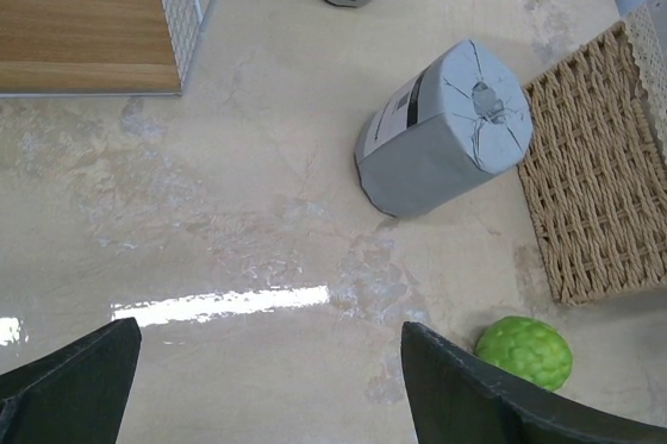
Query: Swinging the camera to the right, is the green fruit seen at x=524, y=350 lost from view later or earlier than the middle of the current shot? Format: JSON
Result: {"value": "later"}
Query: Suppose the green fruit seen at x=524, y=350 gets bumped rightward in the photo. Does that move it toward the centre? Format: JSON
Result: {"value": "no"}
